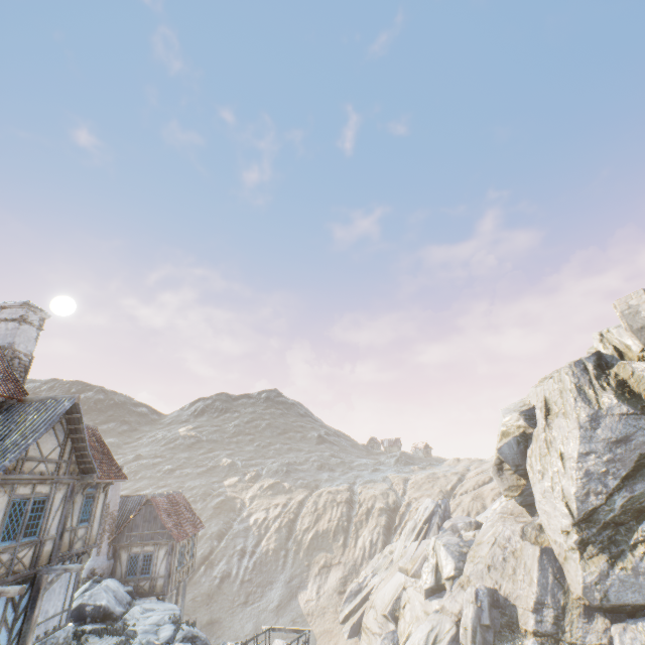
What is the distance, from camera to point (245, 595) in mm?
39906

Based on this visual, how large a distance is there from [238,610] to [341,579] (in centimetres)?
1263

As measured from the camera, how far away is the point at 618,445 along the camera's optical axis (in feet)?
62.5

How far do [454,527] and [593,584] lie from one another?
1730cm

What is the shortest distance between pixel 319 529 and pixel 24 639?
46955 mm

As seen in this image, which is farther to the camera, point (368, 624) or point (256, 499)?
point (256, 499)

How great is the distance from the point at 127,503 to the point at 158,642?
44.4 feet

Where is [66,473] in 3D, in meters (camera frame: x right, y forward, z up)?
(-10.41, 13.09, -6.11)

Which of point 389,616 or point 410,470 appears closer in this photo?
point 389,616

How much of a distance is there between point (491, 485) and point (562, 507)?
113 feet

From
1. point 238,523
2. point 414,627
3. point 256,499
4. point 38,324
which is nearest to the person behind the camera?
point 38,324

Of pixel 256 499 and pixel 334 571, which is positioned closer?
pixel 334 571

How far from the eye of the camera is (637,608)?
17.5m

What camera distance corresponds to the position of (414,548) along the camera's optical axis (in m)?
36.1

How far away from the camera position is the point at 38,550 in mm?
11664

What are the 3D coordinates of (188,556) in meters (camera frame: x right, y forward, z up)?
(-10.67, 25.77, -18.72)

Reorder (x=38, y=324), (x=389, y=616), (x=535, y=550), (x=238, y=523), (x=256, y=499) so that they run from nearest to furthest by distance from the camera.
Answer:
(x=38, y=324) → (x=535, y=550) → (x=389, y=616) → (x=238, y=523) → (x=256, y=499)

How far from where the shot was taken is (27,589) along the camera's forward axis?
11375mm

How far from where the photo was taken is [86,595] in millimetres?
18156

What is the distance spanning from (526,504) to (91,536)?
104ft

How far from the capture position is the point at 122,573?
861 inches

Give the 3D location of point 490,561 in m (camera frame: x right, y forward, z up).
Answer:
(13.82, 26.56, -19.71)

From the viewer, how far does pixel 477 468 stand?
6588cm
